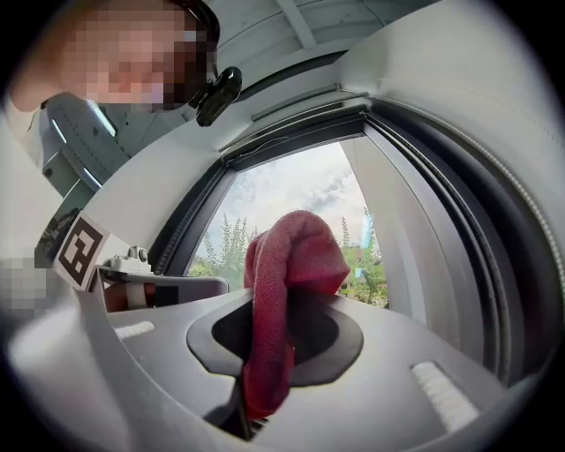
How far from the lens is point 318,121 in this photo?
0.43 metres

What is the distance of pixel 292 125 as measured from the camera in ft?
1.50

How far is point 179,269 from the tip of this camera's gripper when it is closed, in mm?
413

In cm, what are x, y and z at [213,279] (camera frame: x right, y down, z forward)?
(-7.5, 6.0, 12.9)

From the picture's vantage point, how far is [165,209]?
366mm

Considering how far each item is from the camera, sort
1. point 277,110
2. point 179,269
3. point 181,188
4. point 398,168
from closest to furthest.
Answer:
point 398,168 < point 179,269 < point 181,188 < point 277,110

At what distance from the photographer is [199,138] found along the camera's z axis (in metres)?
0.52

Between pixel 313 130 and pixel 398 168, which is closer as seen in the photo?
pixel 398 168

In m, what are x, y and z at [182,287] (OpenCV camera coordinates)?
(-0.097, 0.061, 0.103)

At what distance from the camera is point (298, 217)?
0.09m

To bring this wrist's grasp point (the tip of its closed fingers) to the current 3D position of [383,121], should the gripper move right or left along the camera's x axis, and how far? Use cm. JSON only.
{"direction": "right", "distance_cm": 29.2}

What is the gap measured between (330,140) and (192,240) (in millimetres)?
674

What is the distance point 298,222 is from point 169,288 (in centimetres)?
13.0

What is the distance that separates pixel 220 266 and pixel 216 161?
105.68 inches

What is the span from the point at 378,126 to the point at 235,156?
0.60 meters

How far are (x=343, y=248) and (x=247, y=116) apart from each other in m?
2.32

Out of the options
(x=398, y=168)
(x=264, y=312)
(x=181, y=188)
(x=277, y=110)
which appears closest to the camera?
(x=264, y=312)

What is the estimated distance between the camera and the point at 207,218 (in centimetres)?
48.2

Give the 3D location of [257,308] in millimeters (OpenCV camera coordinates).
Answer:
(-15, 50, 70)

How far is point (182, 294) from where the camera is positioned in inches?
4.00

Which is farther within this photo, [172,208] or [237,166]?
[237,166]

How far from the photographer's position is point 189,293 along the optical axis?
107mm

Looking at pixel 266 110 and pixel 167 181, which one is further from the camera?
pixel 266 110

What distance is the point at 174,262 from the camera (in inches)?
13.34

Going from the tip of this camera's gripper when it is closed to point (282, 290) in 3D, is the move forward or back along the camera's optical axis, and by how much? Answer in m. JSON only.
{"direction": "back", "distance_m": 0.036}

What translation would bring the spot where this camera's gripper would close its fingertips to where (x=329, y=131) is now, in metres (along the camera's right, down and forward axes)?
(0.194, -0.420, 0.347)

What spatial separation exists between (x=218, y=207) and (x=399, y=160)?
25.42 inches
